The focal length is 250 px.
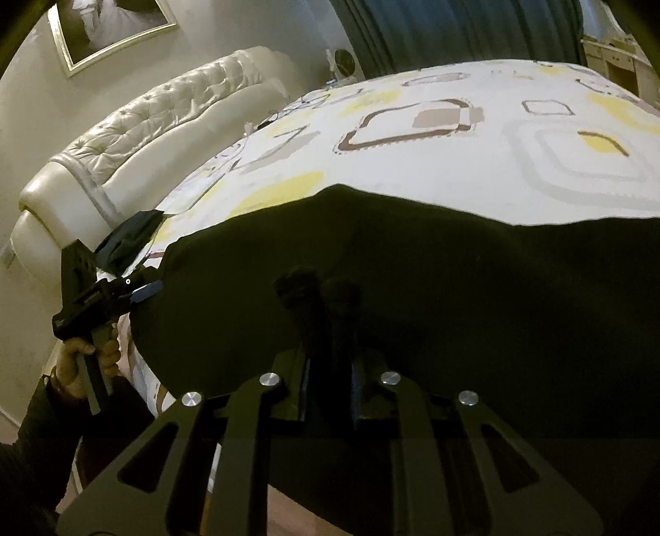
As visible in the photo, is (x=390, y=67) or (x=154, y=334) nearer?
(x=154, y=334)

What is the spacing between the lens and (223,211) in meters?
0.454

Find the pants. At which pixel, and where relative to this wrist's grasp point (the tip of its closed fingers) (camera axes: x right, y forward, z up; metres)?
[453, 296], offset (0.069, 0.003, 0.019)

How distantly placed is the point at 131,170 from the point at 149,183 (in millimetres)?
111

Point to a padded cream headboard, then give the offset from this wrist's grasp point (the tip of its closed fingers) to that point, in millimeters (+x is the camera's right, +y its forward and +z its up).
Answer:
(136, 136), offset (-886, 658, 629)

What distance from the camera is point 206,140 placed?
3.372ft

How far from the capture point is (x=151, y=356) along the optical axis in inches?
8.16

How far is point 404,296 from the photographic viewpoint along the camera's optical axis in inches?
5.79

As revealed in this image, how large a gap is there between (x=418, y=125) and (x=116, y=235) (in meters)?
0.894

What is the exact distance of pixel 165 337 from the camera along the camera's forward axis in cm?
21.8

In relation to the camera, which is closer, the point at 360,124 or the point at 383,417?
the point at 383,417

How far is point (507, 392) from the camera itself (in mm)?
86

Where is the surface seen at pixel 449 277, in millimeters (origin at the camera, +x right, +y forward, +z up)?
(72, 141, -6)

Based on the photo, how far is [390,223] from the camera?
19.1 cm

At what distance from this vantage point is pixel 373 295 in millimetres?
157

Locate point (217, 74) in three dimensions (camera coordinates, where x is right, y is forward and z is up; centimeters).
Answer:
(-67.8, 107.8, 114.5)

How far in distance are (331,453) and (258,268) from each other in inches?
6.64

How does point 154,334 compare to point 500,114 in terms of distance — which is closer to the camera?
point 154,334

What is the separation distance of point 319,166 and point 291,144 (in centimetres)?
28.9
